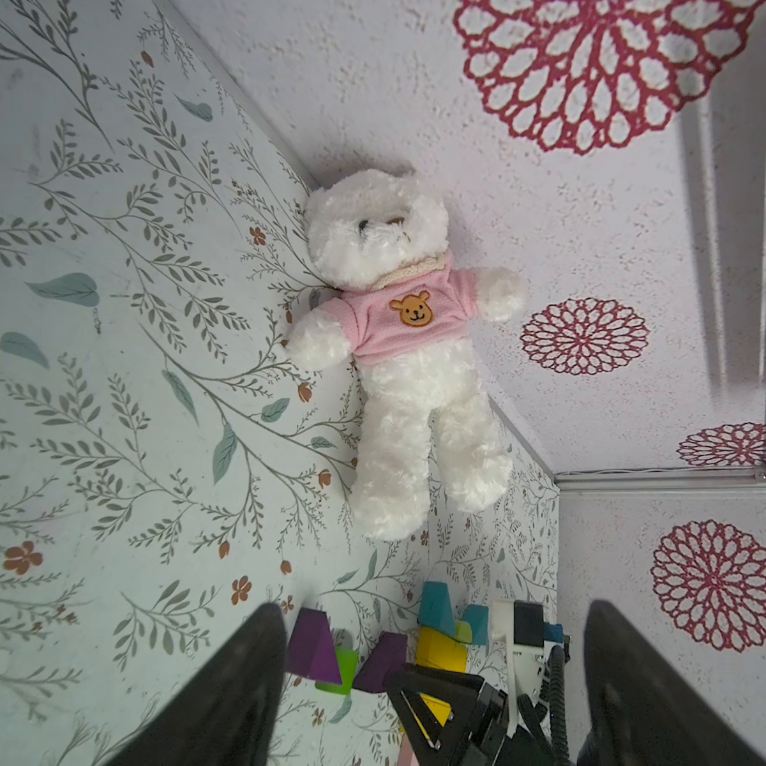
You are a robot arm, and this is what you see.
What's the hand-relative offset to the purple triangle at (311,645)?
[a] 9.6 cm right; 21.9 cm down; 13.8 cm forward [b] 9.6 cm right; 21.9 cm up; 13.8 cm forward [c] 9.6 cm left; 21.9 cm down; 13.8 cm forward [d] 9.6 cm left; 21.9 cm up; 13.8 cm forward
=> c
